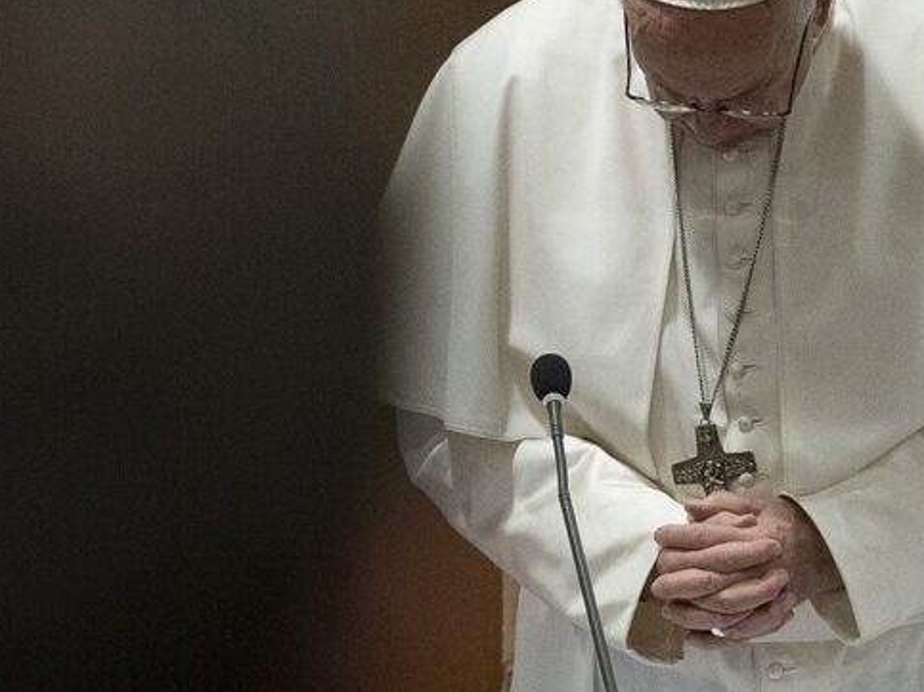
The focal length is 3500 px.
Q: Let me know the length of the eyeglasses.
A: About 0.13 m.
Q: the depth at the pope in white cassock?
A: Estimated at 2.93 m.
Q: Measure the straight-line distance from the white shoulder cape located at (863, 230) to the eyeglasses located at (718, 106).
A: Around 0.21 m.
